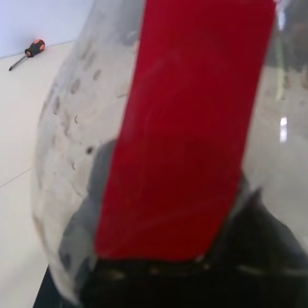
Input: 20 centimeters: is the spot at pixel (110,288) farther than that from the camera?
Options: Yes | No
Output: No
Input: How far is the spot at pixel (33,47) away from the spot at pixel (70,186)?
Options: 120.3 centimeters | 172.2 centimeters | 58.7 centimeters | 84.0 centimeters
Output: 58.7 centimeters
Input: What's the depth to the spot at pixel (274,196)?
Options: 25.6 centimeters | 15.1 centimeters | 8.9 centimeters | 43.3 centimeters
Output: 15.1 centimeters
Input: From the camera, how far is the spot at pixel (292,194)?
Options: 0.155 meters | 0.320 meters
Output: 0.155 meters
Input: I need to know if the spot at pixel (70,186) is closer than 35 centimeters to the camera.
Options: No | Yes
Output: Yes
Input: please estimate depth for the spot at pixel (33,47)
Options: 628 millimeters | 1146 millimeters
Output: 628 millimeters
